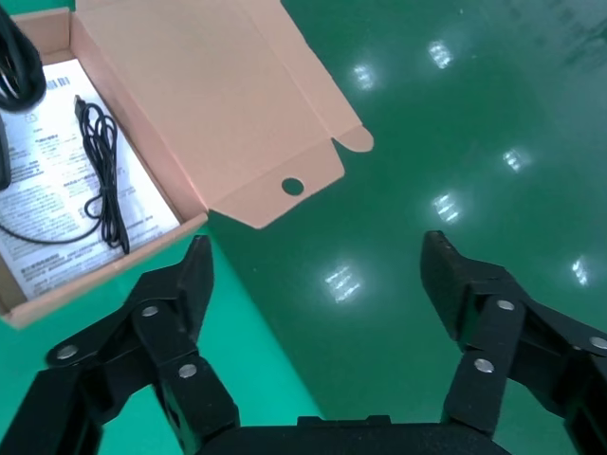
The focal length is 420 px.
Tell me the distance from the viewpoint to the spot at pixel (393, 36).
A. 127 millimeters
B. 624 millimeters
C. 368 millimeters
D. 216 millimeters
=> B
How far does the camera sit from the spot at pixel (349, 251)?
A. 1023 millimeters
B. 497 millimeters
C. 242 millimeters
=> B
In terms of depth, which comes first from the camera: the spot at pixel (67, 334) or the spot at pixel (491, 377)?
A. the spot at pixel (491, 377)
B. the spot at pixel (67, 334)
=> A
